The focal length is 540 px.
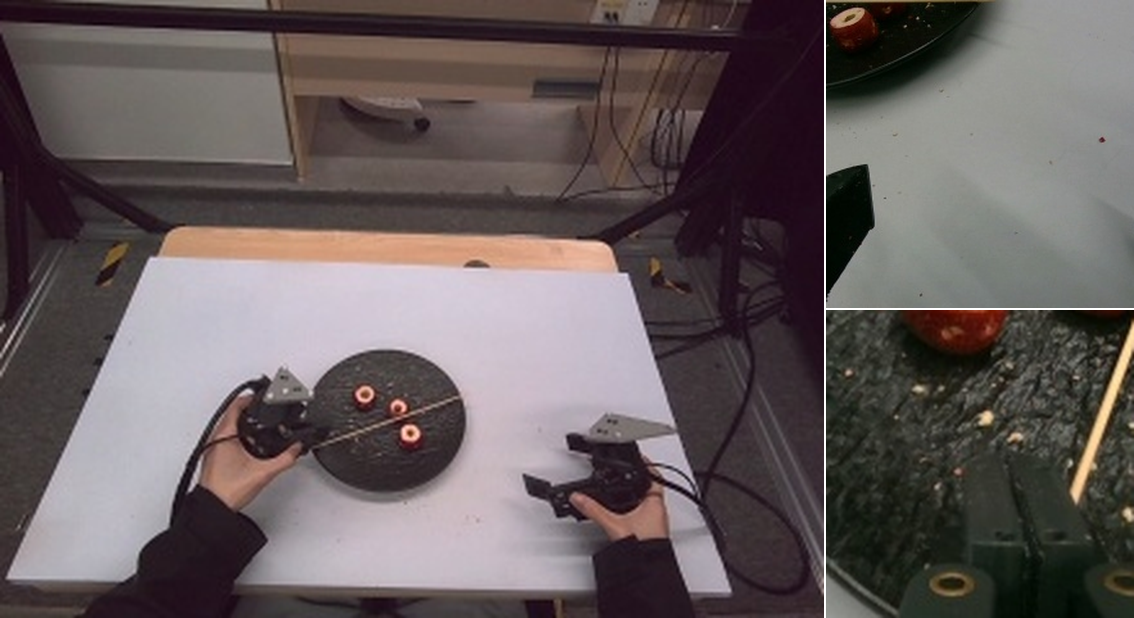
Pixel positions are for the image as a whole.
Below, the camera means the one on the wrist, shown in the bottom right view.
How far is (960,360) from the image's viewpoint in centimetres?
15.3

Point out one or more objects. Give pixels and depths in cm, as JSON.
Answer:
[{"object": "thin wooden stick", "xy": [1132, 341], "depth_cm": 15.1}, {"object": "round black bumpy plate", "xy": [834, 478], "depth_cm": 12.4}]

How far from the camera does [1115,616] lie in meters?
0.07

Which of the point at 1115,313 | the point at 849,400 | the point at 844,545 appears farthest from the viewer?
the point at 1115,313

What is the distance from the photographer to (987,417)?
0.14 m

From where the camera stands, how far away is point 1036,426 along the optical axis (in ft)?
0.48

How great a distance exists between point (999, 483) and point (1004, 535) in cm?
1.7

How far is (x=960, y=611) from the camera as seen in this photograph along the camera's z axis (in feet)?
0.22

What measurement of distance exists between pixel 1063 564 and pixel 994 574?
0.033 feet

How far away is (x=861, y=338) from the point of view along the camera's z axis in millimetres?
150

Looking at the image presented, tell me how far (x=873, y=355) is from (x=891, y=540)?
0.186 ft

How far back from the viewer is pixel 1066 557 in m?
0.08

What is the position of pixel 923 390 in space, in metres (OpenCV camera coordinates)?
(-0.016, -0.020, 0.146)

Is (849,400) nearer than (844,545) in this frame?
No

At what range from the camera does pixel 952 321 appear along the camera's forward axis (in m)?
0.14

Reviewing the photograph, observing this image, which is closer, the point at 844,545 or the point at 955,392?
the point at 844,545

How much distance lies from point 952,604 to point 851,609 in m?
0.07

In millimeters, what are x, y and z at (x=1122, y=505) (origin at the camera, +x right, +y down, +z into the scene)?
(36, 11, 138)
